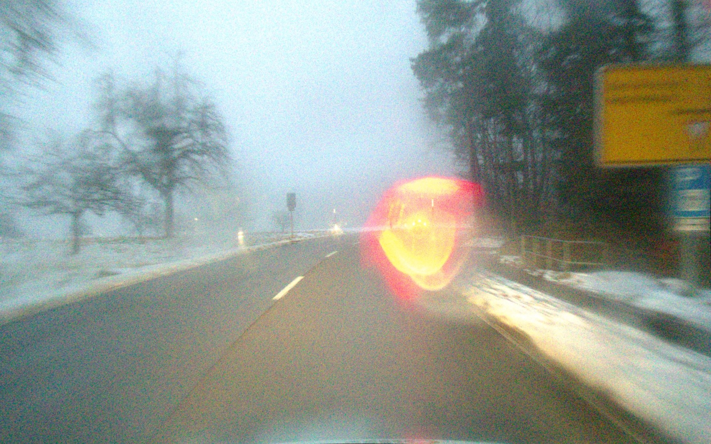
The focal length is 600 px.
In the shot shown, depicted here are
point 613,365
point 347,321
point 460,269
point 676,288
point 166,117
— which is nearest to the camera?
point 613,365

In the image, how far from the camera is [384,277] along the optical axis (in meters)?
15.7

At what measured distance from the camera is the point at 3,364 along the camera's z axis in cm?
631

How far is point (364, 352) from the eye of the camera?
22.9 ft

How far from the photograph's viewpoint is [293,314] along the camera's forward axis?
9510 millimetres

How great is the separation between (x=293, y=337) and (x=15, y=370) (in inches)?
123

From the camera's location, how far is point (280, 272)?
16588 mm

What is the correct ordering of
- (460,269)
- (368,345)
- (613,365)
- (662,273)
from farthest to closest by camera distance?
(460,269) > (662,273) > (368,345) > (613,365)

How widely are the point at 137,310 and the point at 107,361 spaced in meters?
3.64

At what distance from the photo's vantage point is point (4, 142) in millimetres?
12557

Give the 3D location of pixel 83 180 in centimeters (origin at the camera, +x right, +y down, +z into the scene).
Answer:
(-1205, -158, 2598)

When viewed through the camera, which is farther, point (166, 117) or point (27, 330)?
point (166, 117)

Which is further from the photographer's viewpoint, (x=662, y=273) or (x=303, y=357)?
(x=662, y=273)

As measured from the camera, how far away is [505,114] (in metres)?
37.5

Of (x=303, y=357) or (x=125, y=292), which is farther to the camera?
(x=125, y=292)

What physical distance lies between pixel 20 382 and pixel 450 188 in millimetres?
21828

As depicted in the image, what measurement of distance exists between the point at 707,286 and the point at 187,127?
119 ft

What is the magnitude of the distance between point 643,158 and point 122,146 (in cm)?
3583

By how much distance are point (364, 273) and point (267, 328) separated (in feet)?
27.7

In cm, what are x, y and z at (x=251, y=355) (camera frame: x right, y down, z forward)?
(-122, 146, 669)

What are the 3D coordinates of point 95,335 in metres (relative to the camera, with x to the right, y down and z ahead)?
(-3.49, 1.46, 7.85)

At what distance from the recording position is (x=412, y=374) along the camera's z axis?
6054 millimetres

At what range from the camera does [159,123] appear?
3639 cm
